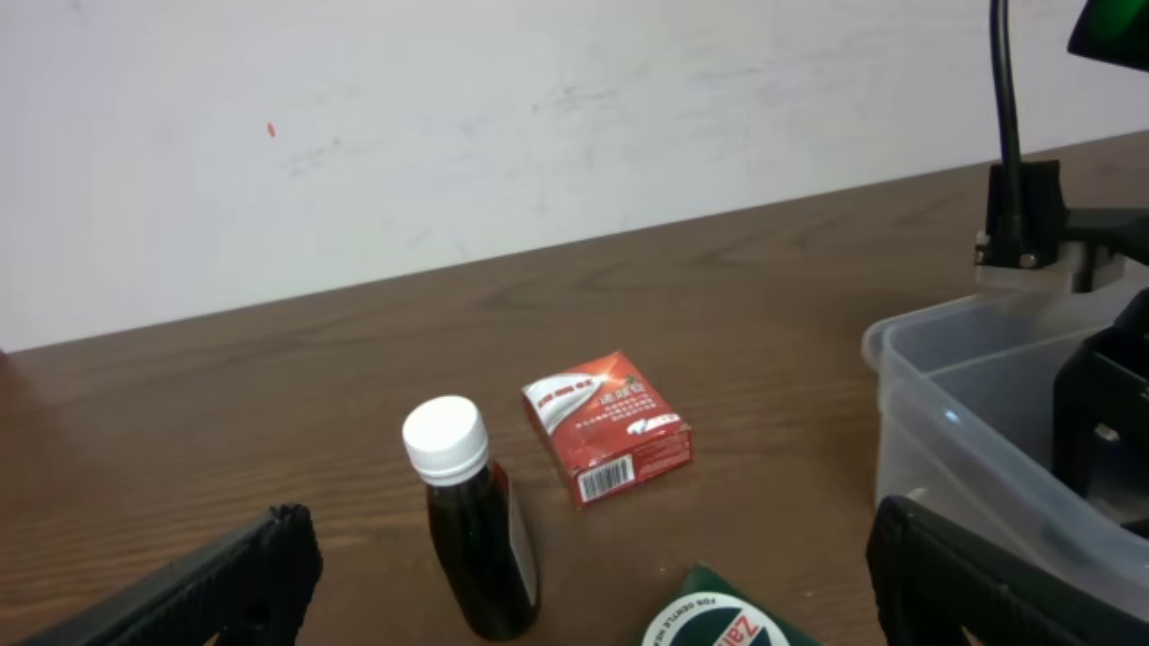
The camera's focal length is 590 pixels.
(1) Of the red box at x=613, y=429 and the white cap at x=444, y=431, which is smaller once you account for perspective?
Solution: white cap
(2) relative to the container at x=966, y=357, is the white cap at x=444, y=431 left or right in the picture?
Solution: left
(3) What camera-frame translation would place the bottle at x=485, y=549 exactly where the container at x=966, y=357 is (left/right, up/down, forward/back)? Report lengths in cm.
Solution: right 21.8; up 7.5; forward 3.6
(4) State whether the red box at x=613, y=429 lies to the right or left of the container at x=966, y=357 as seen in the image.
Solution: left
(5) with the white cap at x=444, y=431 as reference, is the bottle up or down in the image
Solution: down
